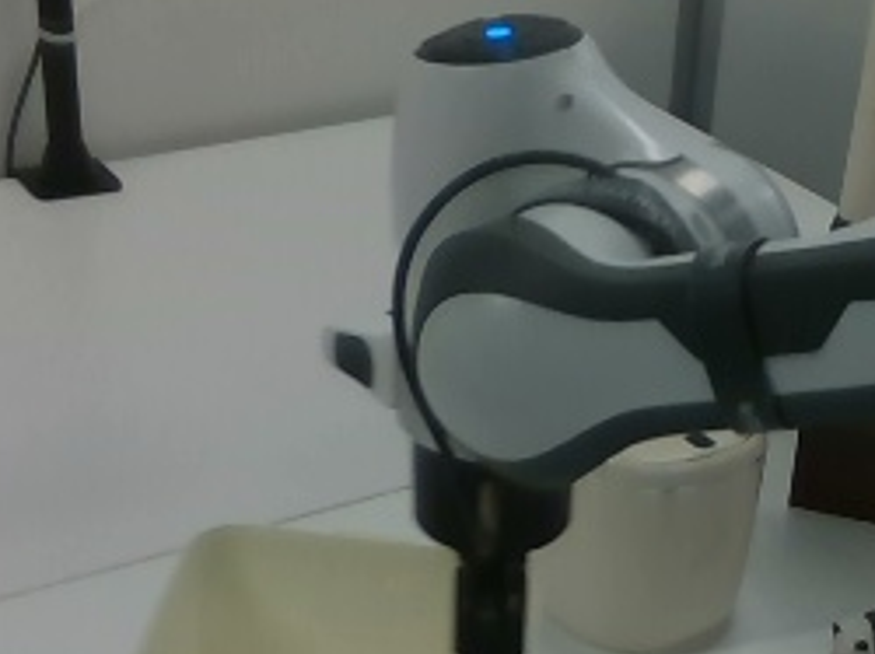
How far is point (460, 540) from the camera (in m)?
0.958
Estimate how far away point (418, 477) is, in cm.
95.8
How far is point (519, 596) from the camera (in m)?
0.991
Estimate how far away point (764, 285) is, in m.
0.711
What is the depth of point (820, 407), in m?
0.723
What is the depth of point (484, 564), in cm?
96.3
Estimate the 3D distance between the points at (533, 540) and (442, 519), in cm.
4.2
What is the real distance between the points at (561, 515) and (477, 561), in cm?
4.4
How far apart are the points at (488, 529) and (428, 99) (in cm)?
20.0
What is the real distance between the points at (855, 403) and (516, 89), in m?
0.213
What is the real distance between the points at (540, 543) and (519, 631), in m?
0.047
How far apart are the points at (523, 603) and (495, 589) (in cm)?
2.4
